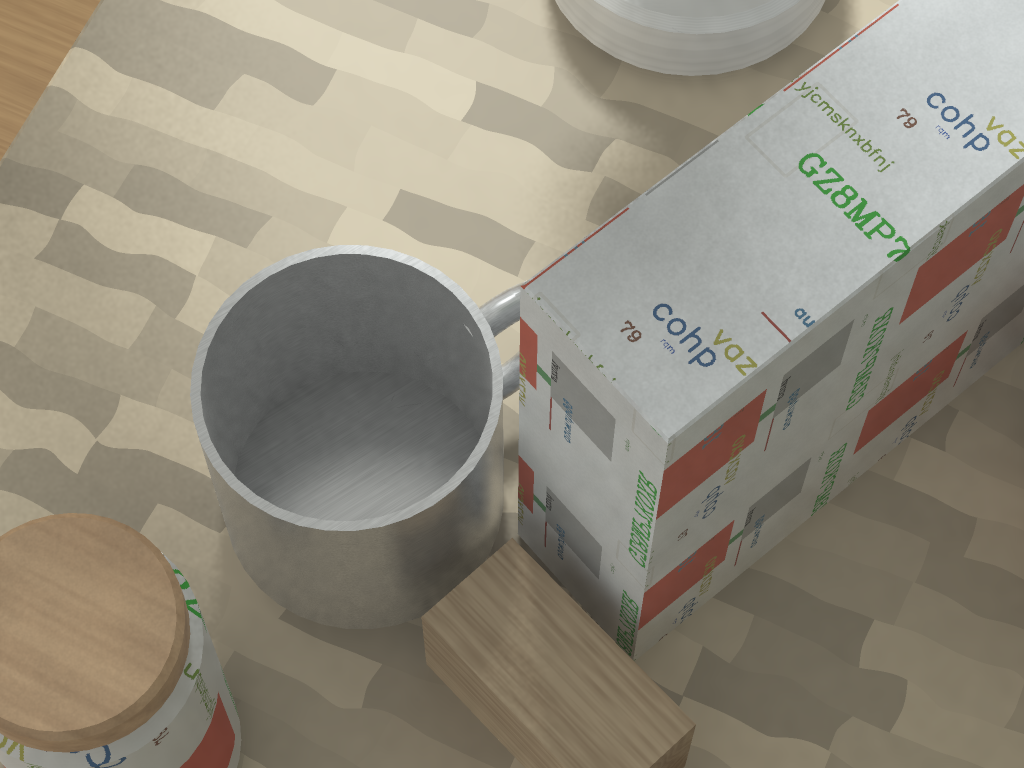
Is distance camera to the spot at pixel (886, 180) smaller than 30 centimetres? Answer in JSON.
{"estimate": false}
Give an estimate of the distance between the mug at (356, 431) and the block at (548, 673). I need it in cm. Answer in JSON.
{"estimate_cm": 12.1}
Quick one: depth of the spot at pixel (106, 568) (cm)? Answer in JSON.
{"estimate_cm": 63.0}
